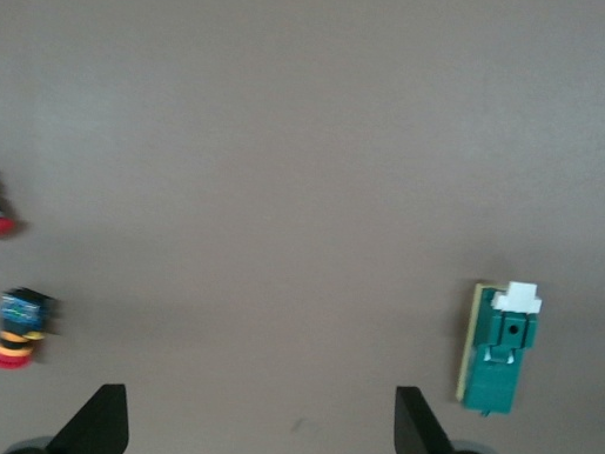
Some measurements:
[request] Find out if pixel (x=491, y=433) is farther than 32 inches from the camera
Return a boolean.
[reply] False
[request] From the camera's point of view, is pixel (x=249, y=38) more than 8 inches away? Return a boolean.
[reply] True
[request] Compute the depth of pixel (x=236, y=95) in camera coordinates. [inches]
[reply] The image puts pixel (x=236, y=95) at a depth of 17.2 inches.
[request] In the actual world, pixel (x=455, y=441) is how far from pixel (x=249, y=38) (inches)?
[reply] The distance from pixel (x=455, y=441) to pixel (x=249, y=38) is 17.9 inches.
